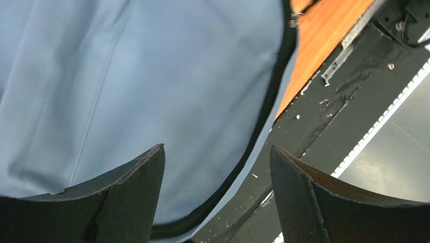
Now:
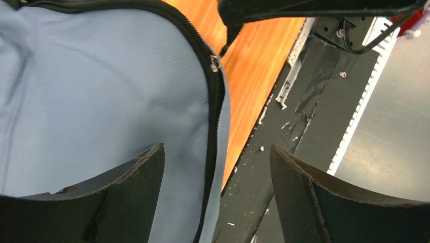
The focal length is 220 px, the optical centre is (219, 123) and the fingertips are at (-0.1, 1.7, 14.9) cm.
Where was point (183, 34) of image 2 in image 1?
out of view
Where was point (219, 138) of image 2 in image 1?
[281, 87]
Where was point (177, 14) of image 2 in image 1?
out of view
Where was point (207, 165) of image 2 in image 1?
[263, 107]
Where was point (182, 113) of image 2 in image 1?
[257, 58]
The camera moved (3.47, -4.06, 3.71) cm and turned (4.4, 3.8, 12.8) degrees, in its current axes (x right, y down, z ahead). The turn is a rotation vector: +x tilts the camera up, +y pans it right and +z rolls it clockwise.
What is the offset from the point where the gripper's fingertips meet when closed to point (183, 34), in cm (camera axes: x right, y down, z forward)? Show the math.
Match in image 1: out of view, so can't triangulate
Depth by eye ≈ 15.1 cm
Right of the camera = (x - centre x) * depth / focal length = (183 - 219) * 15.1 / 220 = -2.5 cm
Down from the camera = (y - centre y) * depth / focal length = (34 - 123) * 15.1 / 220 = -6.1 cm
Offset = (right, down, depth) - fingertips = (-2.5, -6.1, 15.1) - (-0.1, 1.7, 14.9) = (-2.4, -7.8, 0.2) cm
If I closed now, would that point be between the fingertips? no
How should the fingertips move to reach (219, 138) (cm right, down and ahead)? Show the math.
Match in image 1: (281, 87)
Lens distortion: small
Without the rotation = (281, 87) rotated by (-4.4, -3.8, -12.8) degrees = (258, 94)
Shift in y = 94 - 138 = -44 px
Pixels from centre = 94 - 123 = -29 px
Depth = (focal length * move down - pixels from centre * move ahead) / shift = (220 * (-4.06) - (-29) * 3.71) / (-44) = (-893.2 - (-107.59)) / (-44) = -785.61 / (-44) = 17.9 cm
Right of the camera = (x - centre x) * depth / focal length = (219 - 219) * 17.9 / 220 = 0.0 cm
Down from the camera = (y - centre y) * depth / focal length = (138 - 123) * 17.9 / 220 = 1.2 cm
Offset = (right, down, depth) - fingertips = (0.0, 1.2, 17.9) - (-0.1, 1.7, 14.9) = (0.1, -0.5, 3.0) cm
If I closed now, would that point be between the fingertips? no
